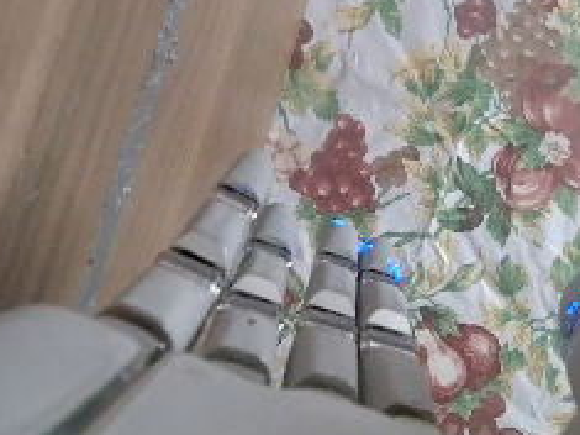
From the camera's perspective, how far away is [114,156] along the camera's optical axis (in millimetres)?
266

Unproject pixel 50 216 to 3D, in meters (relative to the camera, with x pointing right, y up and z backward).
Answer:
(-0.086, -0.001, -0.231)

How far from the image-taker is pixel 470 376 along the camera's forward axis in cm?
50.1

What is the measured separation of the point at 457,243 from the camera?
512mm

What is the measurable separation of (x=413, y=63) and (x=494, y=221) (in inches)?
6.37

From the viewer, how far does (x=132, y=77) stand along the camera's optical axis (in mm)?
263

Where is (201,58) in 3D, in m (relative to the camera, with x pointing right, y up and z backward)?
(-0.045, 0.080, -0.330)

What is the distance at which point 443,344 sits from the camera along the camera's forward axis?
50.7 cm

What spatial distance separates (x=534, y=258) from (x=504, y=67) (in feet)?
0.572

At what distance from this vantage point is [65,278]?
0.254 m

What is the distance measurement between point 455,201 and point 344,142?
119 mm

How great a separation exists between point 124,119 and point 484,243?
14.18 inches

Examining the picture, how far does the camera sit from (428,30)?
0.531m

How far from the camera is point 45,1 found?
19.6 centimetres

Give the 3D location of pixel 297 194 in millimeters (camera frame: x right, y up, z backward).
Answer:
(12, 19, -534)

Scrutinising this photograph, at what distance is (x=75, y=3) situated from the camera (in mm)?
210
